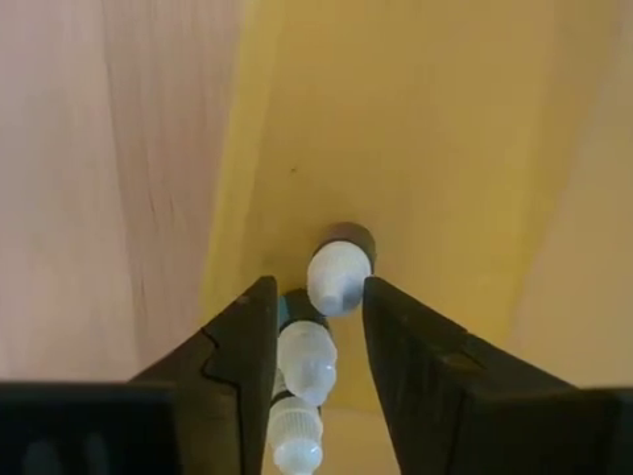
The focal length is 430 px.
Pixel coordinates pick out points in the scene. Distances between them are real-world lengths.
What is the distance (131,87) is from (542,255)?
0.154m

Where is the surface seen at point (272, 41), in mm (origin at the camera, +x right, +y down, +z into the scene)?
(-14, -60, 128)

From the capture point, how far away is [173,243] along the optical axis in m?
0.140

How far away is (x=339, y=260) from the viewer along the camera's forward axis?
12.1 cm

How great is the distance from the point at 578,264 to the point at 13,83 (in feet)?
0.663

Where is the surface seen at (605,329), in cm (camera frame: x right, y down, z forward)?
(11.4, 3.6, 17.7)

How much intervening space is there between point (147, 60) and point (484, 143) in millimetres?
112

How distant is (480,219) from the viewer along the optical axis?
0.156 meters

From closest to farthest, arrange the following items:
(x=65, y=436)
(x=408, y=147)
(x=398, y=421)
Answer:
(x=65, y=436) < (x=398, y=421) < (x=408, y=147)

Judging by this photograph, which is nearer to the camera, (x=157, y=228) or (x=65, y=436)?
(x=65, y=436)

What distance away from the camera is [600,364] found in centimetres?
18.2

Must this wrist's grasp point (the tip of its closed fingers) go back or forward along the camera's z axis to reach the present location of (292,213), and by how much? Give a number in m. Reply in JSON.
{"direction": "forward", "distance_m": 0.034}

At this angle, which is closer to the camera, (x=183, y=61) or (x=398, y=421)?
(x=398, y=421)

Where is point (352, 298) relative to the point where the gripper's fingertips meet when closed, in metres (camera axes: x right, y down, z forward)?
(0.009, -0.002, 0.010)

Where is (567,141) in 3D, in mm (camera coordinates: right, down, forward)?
(86, -33, 153)

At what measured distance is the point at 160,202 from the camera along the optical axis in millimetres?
136

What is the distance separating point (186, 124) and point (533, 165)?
11.8 cm

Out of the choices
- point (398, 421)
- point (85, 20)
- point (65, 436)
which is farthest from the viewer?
point (85, 20)

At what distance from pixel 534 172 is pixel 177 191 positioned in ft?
0.402

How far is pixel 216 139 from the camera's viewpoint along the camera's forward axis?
0.133m

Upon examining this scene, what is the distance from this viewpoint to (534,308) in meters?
0.169

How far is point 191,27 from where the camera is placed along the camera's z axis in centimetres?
12.3

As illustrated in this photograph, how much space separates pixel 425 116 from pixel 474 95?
0.057 ft

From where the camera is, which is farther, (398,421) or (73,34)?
(73,34)

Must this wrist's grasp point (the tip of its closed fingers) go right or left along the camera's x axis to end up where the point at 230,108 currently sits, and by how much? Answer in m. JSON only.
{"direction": "left", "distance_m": 0.028}

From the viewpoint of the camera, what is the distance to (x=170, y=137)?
13.1cm

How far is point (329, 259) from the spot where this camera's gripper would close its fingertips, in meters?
0.018
